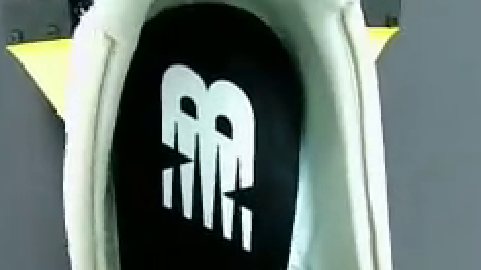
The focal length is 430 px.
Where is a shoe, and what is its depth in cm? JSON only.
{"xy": [228, 201], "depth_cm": 13.6}
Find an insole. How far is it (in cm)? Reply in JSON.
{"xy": [209, 123], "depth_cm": 13.1}
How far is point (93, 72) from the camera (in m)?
0.086
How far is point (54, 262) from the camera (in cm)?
17.3
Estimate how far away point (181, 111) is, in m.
0.131
